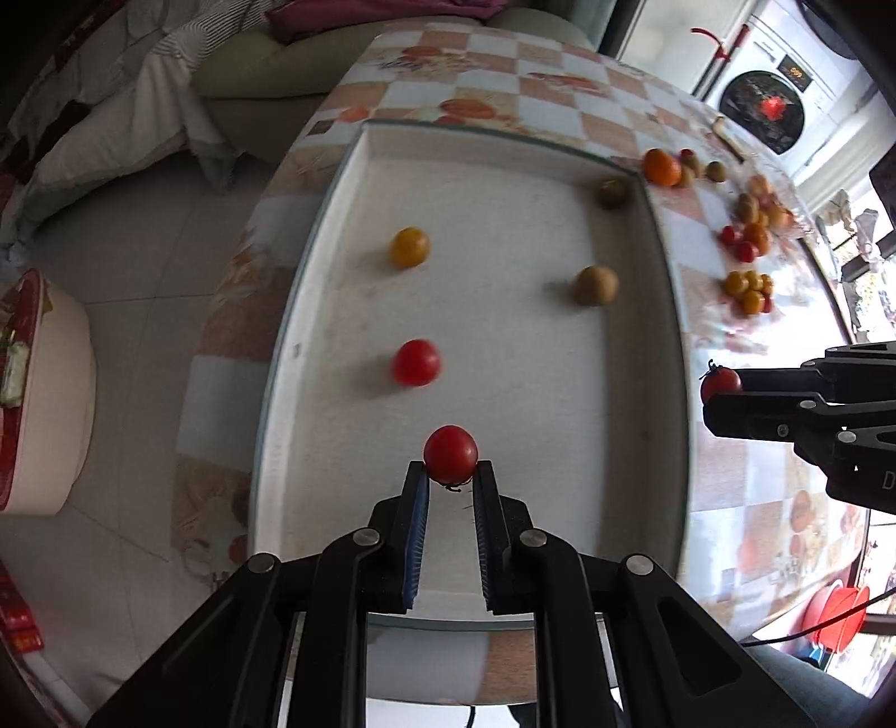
The side of the image the brownish round fruit at (595, 287) must move toward to reach the red cherry tomato at (449, 451) is the left.
toward the red cherry tomato at (449, 451), the camera-relative depth direction for the white tray at (574, 397): closer
the depth move for the red cherry tomato at (449, 451) to reach the brownish round fruit at (595, 287), relative to the camera, is farther
The answer for where the red cherry tomato at (449, 451) is vertically in the image relative to the brownish round fruit at (595, 287) is down.
In this shot, the vertical image direction of the white tray at (574, 397) with respect to the brownish round fruit at (595, 287) is down.
